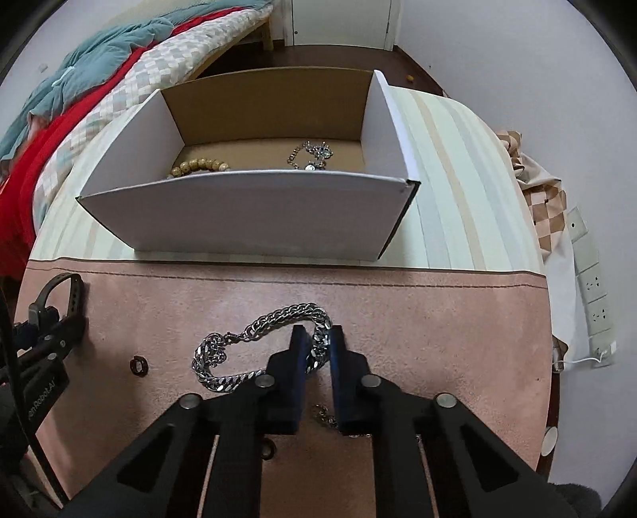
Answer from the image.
3D distance between the spot at pixel (479,376) and the spot at pixel (448,244):
9.3 cm
real distance the spot at pixel (522,337) to the spot at pixel (282,152):
23.7 cm
estimated depth of the spot at pixel (122,295):
13.6 cm
the spot at pixel (448,244) distance from viewpoint:
15.5 cm
deeper object, the spot at pixel (282,152) vs the spot at pixel (479,376):
the spot at pixel (282,152)
the spot at pixel (151,101) camera depth:
12.5 cm
distance the spot at pixel (322,227) to the spot at pixel (122,295):
15.1 cm
viewer distance to the spot at pixel (322,227):
11.6 cm
